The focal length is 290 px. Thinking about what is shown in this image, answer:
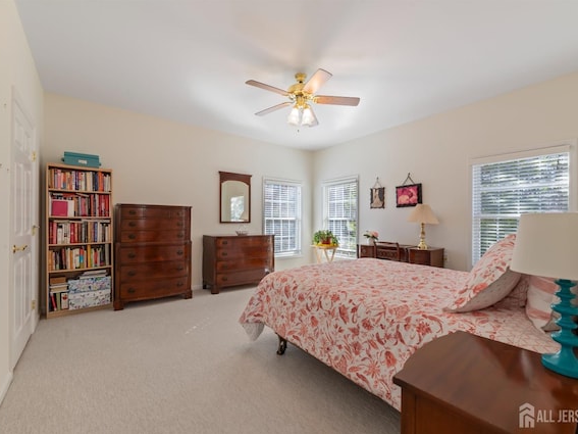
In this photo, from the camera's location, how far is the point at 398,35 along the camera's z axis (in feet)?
7.72

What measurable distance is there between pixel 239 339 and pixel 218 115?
3.09 meters

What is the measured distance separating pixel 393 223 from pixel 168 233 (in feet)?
11.4

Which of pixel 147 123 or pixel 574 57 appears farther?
pixel 147 123

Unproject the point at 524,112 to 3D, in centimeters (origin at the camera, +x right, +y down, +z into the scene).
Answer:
(271, -120, 320)

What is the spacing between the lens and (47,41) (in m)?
2.63

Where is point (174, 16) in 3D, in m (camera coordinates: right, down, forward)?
(-0.88, -1.54, 2.26)

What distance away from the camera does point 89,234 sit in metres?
3.70

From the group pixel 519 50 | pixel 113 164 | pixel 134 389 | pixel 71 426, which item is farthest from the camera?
pixel 113 164

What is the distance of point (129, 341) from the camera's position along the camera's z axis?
111 inches

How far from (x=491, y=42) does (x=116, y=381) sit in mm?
4016

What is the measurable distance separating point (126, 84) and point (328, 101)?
2.34 metres

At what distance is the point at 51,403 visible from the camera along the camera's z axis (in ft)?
6.24

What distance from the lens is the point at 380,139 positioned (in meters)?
4.88

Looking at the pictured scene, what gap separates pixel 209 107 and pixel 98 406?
3.42 metres

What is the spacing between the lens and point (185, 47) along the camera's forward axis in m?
2.63

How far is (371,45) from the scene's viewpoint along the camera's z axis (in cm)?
249

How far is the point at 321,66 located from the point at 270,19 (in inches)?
30.5

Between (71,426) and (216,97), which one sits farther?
(216,97)

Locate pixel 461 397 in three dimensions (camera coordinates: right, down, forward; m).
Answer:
(0.50, 0.52, 0.81)

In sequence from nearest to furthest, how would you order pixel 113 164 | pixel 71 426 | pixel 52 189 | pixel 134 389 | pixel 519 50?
pixel 71 426, pixel 134 389, pixel 519 50, pixel 52 189, pixel 113 164

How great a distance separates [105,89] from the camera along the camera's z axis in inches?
139

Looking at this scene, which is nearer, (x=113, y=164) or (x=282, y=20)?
(x=282, y=20)
